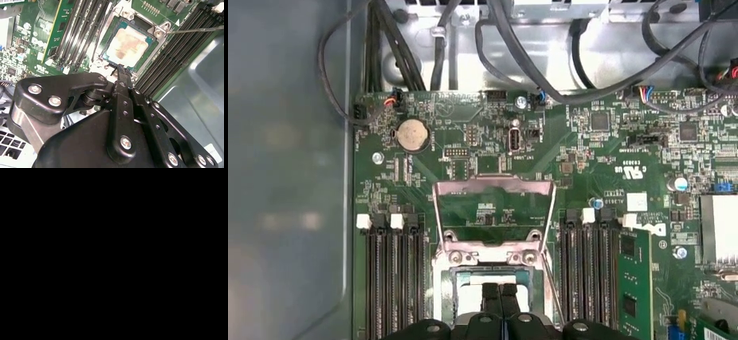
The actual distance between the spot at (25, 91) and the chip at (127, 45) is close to 13.4 cm.
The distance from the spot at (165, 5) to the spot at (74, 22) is 10.4 cm.
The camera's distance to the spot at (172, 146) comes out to 7.5 cm.
